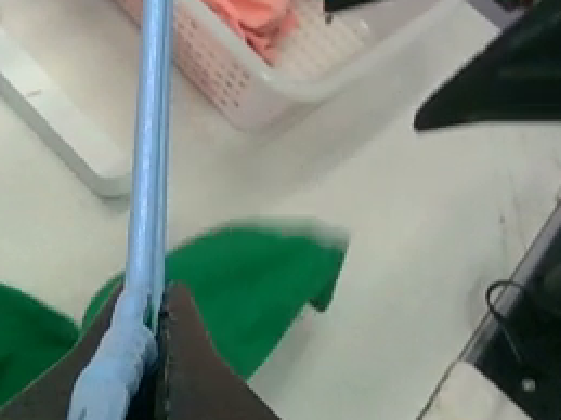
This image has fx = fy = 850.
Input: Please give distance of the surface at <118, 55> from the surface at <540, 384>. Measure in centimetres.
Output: roughly 40.2 centimetres
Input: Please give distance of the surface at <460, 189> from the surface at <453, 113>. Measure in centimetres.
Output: roughly 37.6 centimetres
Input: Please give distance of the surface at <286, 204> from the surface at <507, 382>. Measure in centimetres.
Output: roughly 20.6 centimetres
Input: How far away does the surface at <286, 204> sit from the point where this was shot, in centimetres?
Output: I'd say 64.3 centimetres.
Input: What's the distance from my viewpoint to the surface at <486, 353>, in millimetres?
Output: Roughly 640 millimetres from the viewpoint.
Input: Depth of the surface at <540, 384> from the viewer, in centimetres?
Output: 64.0 centimetres from the camera.
